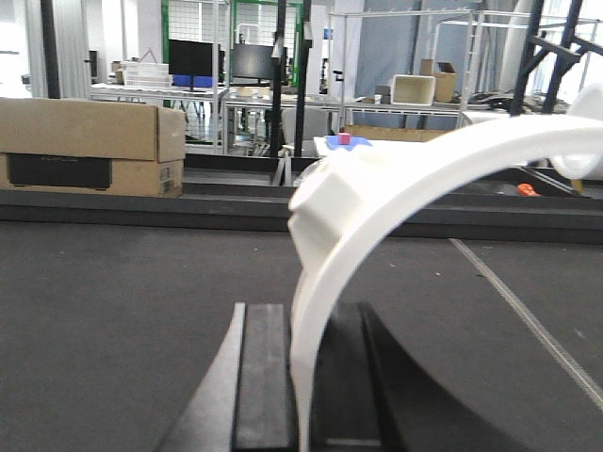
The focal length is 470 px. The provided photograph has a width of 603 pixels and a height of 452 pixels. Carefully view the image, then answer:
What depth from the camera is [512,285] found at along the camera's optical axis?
0.947 meters

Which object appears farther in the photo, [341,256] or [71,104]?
[71,104]

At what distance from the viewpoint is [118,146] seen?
1.129 metres

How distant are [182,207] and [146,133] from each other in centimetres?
19.5

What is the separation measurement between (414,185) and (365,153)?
2.0cm

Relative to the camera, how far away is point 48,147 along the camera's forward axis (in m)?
1.131

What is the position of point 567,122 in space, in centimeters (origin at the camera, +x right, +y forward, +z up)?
(4.7, 8.3, 1.5)

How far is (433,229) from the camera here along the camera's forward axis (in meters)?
1.162

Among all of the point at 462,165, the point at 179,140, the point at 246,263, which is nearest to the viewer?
the point at 462,165

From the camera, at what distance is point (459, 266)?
3.330ft

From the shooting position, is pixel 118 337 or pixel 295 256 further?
pixel 295 256

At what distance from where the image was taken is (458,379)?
66.8cm

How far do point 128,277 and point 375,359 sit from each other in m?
0.878

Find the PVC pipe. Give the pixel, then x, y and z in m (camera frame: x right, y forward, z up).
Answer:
(377,188), at (0.014, 0.086, 0.004)

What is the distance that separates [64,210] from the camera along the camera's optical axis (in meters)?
1.129

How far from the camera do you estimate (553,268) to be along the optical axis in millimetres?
1029

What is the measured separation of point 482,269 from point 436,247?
5.17 inches

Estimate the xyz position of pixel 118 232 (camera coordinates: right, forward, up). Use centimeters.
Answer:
(-42.1, 110.1, -5.1)
